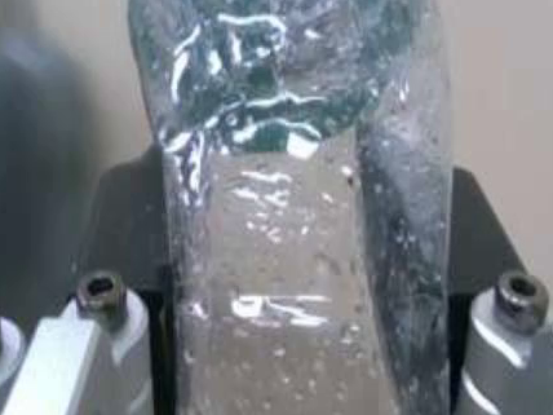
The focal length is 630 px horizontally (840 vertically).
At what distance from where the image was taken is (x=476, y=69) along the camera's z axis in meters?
0.624

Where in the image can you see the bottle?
(301,213)

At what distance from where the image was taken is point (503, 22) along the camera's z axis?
1.990ft

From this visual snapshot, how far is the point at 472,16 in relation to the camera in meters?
0.613

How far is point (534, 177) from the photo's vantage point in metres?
0.544
